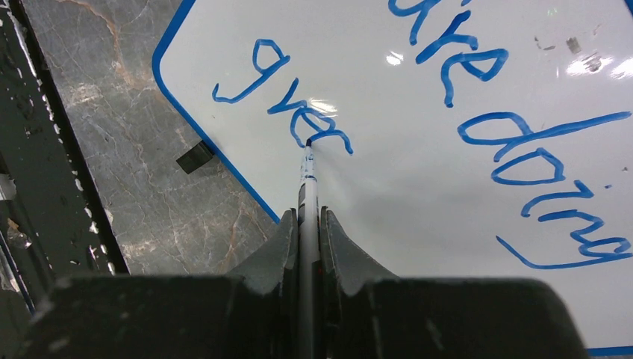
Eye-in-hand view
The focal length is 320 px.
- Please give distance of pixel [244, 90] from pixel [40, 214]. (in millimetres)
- 178 millimetres.
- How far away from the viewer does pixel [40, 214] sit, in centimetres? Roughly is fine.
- 23 centimetres.
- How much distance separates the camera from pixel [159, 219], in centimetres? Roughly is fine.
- 24 centimetres.
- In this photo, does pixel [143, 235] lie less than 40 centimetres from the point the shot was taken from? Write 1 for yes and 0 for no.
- 1
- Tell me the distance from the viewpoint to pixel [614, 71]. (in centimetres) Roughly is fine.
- 12 centimetres.
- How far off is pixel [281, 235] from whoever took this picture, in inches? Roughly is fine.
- 4 inches.
